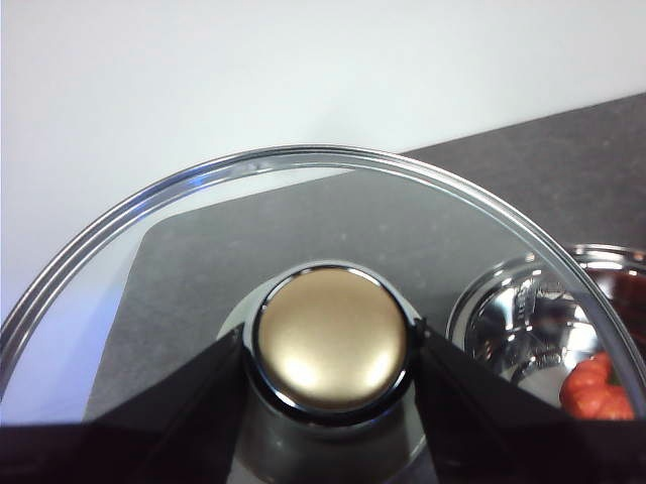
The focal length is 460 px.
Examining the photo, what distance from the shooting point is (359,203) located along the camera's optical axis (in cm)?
79.0

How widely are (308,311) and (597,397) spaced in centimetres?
32.5

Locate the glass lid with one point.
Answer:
(304, 153)

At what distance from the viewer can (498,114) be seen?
84.4cm

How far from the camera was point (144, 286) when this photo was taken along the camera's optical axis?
0.752 meters

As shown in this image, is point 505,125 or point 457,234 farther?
point 505,125

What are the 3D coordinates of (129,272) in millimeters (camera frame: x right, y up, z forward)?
(-346, -52, 792)

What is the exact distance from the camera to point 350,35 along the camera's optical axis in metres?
0.728

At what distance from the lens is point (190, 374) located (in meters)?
0.098

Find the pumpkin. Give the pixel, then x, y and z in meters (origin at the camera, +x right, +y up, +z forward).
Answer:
(601,387), at (0.202, -0.109, 0.344)

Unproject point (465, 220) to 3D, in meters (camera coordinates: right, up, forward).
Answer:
(0.205, 0.034, 0.697)

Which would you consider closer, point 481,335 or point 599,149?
point 481,335

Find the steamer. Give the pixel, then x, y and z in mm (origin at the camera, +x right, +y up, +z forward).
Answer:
(515,314), at (173, -67, 432)

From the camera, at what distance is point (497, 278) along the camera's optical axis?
0.422 metres

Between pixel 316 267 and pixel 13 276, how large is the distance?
1023mm

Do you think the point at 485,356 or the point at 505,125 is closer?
the point at 485,356

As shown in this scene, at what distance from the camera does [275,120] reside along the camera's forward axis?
0.794 metres

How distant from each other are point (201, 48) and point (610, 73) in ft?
2.323

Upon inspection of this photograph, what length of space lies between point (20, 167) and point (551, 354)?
33.62 inches

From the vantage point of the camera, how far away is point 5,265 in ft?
2.966
